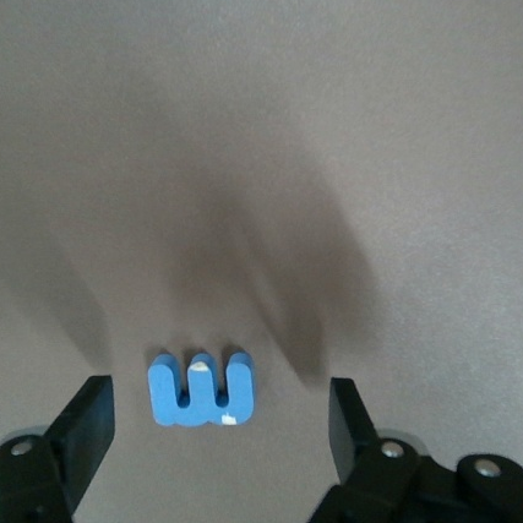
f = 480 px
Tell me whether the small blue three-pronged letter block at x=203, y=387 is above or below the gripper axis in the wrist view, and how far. Up 1 cm
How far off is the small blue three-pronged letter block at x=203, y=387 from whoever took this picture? Approximately 16 cm
